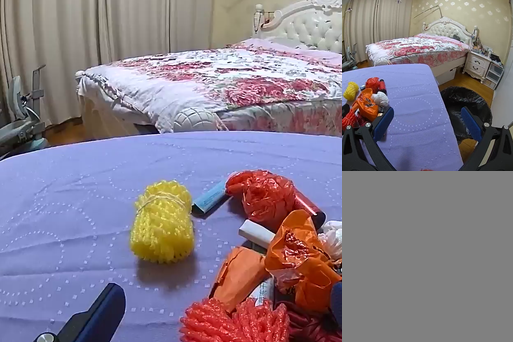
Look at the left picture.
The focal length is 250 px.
Relative to the camera, the red crumpled bag at pixel 263,194 is deeper than the orange plastic bag at pixel 302,264 by 8.4 centimeters.
Looking through the camera, the purple-covered table at pixel 38,227 is about 26.3 centimeters away.
The camera is separated from the surface at 159,256 by 18.4 centimeters.
The depth of the bed at pixel 245,82 is 70.5 centimeters.
Of the surface at 168,41 and the surface at 321,46, nearest the camera position is the surface at 321,46.
